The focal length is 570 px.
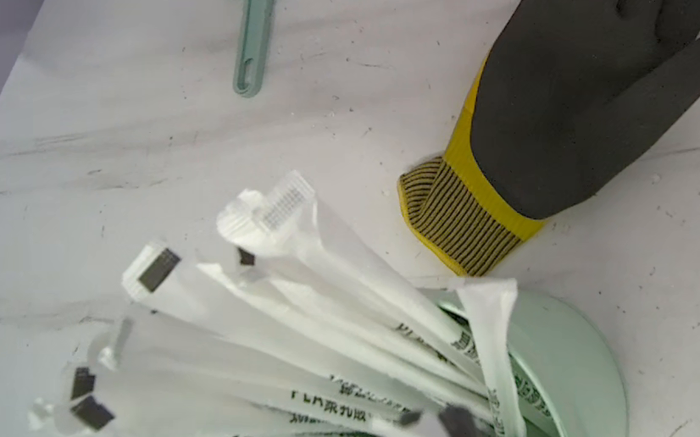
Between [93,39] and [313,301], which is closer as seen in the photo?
[313,301]

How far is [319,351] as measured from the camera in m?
0.172

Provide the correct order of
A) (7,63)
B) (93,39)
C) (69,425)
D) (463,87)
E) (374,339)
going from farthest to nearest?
(7,63) → (93,39) → (463,87) → (374,339) → (69,425)

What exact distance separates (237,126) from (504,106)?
208 millimetres

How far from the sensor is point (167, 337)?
0.154 m

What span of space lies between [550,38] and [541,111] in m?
0.040

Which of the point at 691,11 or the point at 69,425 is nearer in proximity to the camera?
the point at 69,425

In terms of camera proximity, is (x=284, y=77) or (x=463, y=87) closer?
(x=463, y=87)

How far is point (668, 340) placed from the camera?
279 millimetres

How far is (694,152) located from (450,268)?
144 millimetres

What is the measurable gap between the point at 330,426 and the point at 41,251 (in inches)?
15.92

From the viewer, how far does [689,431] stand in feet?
0.893

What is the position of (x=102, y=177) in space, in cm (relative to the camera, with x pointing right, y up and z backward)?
(-19.5, 3.5, -49.3)

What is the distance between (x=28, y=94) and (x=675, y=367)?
560 mm

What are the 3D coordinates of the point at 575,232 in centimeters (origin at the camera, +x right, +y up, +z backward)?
(12.5, -0.7, -30.4)

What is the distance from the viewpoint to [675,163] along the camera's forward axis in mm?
282

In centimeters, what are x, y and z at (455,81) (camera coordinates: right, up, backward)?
(6.7, 8.1, -34.8)

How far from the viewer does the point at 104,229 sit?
484 mm

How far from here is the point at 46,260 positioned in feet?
1.683

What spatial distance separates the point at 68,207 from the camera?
509 millimetres

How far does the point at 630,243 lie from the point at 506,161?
0.077 metres

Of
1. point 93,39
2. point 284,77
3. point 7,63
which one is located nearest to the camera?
point 284,77

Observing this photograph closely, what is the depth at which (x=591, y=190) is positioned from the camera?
28.3cm
